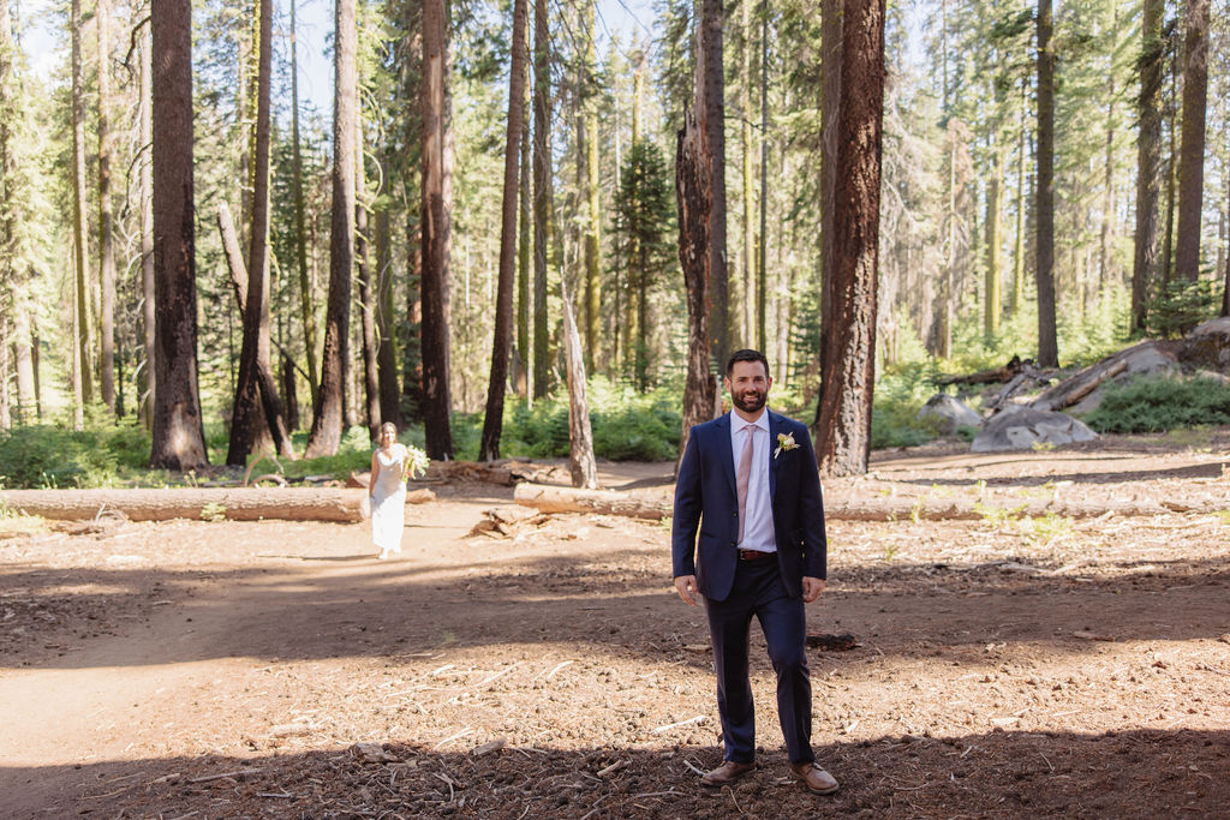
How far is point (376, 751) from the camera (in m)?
4.91
